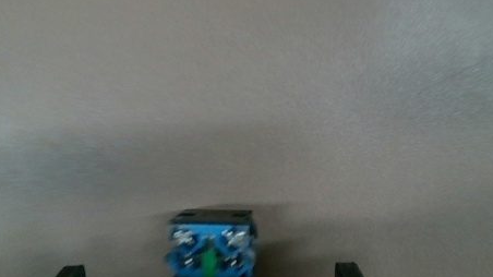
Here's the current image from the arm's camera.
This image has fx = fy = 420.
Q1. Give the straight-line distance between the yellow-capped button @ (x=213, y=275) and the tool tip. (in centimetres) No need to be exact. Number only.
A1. 1

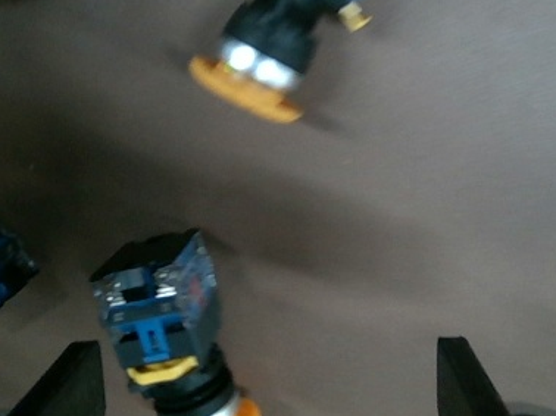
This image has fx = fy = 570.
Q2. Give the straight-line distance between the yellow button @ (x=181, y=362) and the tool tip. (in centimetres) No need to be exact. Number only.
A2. 4

